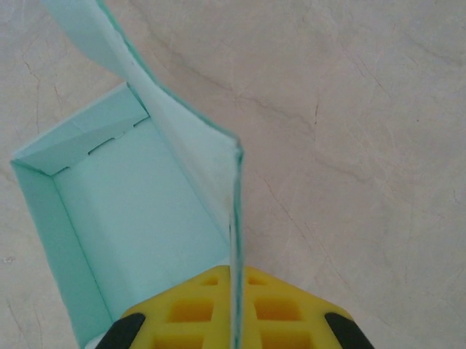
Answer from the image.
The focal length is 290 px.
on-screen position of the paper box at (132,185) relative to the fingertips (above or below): Above.
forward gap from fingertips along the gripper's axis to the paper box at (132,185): 13.5 centimeters.
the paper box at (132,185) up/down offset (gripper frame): 3.6 centimeters down.
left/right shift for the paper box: 8.1 centimeters left.
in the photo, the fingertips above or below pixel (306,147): Below.
